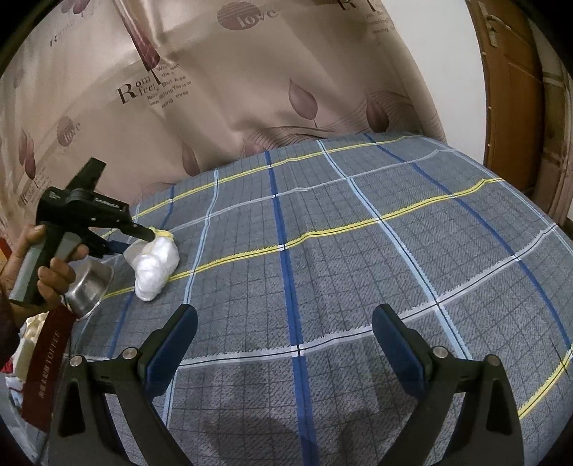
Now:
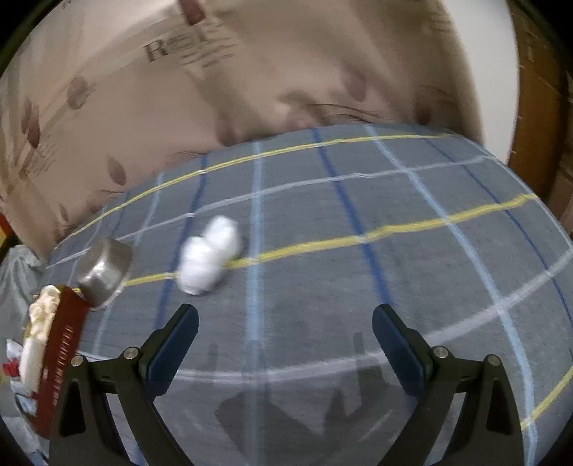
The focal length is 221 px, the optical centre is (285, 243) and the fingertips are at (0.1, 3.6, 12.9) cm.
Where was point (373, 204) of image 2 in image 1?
[303, 214]
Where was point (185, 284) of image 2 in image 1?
[139, 293]
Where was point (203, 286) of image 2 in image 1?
[152, 294]
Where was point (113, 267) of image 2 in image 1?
[95, 284]
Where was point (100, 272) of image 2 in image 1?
[84, 288]
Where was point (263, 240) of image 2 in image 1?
[201, 255]
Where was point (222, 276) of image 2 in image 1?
[165, 285]
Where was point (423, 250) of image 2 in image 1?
[343, 250]
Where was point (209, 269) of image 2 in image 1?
[155, 280]
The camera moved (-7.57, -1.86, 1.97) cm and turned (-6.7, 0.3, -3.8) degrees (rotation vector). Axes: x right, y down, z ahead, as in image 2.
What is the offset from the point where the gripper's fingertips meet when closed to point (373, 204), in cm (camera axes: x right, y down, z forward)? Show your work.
Same point in image 1: (303, 214)
Lens distortion: too large to triangulate
Depth ≈ 22.9 cm
Right of the camera ≈ 9.8 cm
Down from the camera ≈ -4.3 cm
Offset = (right, down, depth) − fingertips = (9.8, -4.3, 22.9) − (0.1, 3.6, 12.9) = (9.7, -7.9, 10.0) cm
If I closed now, would that point be between the fingertips? no
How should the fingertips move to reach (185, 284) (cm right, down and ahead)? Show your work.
Same point in image 1: (139, 293)
Lens distortion: too large to triangulate
Depth ≈ 18.6 cm
Right of the camera ≈ -9.2 cm
Down from the camera ≈ 3.8 cm
Offset = (right, down, depth) − fingertips = (-9.2, 3.8, 18.6) − (0.1, 3.6, 12.9) = (-9.3, 0.2, 5.7) cm
If I closed now, would that point be between the fingertips? no
